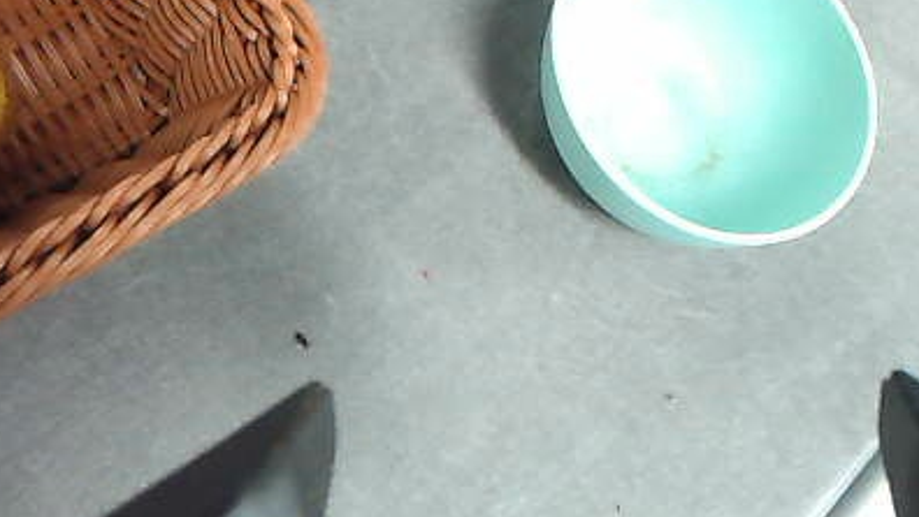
### For the next grasp on the wicker basket at 168,59, shift left or shift right?
A: right B: left
B

### Measured only along the gripper's pointing direction, how far away from the fingertips is the wicker basket at 168,59?
A: 19.7 cm B: 10.6 cm
A

